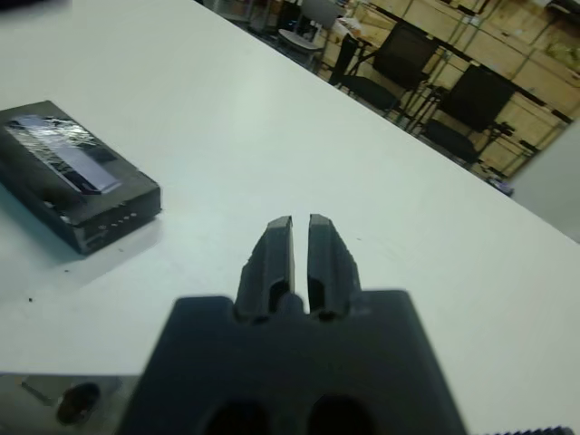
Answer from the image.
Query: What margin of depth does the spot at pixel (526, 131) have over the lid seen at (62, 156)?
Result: ~180.8 cm
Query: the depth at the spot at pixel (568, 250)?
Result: ~45.9 cm
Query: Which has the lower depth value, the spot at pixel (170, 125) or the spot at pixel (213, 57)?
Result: the spot at pixel (170, 125)
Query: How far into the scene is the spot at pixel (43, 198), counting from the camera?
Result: ~14.5 cm
